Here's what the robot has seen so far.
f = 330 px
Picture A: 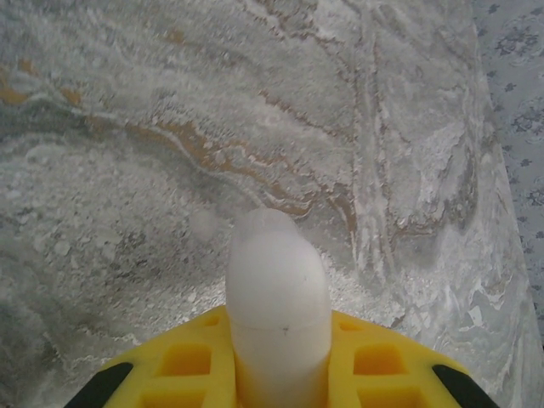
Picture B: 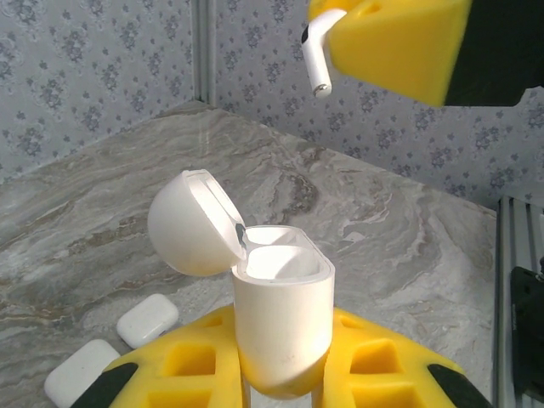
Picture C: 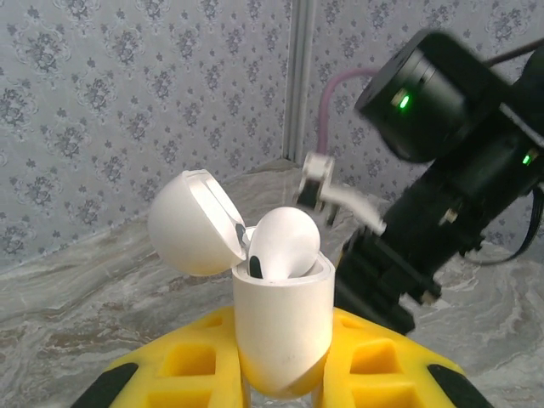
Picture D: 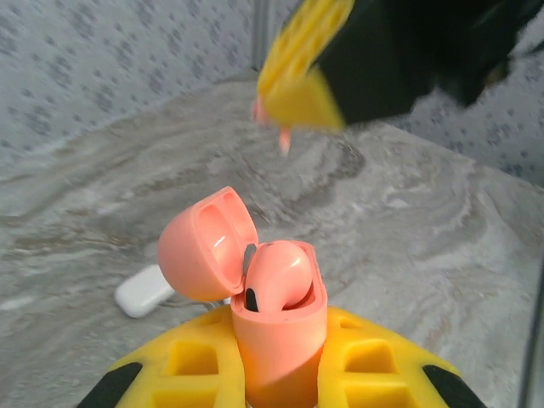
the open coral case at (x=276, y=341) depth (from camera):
64 millimeters
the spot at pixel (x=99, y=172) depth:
510 millimeters
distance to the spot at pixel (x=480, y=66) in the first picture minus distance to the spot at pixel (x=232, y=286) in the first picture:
371 millimeters
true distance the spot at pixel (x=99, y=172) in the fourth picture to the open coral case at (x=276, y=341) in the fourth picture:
528 millimeters
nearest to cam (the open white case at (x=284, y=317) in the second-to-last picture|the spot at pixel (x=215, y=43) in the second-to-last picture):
the open white case at (x=284, y=317) in the second-to-last picture
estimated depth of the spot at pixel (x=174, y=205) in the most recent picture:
473 millimeters
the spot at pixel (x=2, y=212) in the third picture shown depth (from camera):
484 millimeters
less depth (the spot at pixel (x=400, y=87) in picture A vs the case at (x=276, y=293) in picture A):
the case at (x=276, y=293) in picture A
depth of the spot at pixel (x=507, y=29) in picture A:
477 millimeters
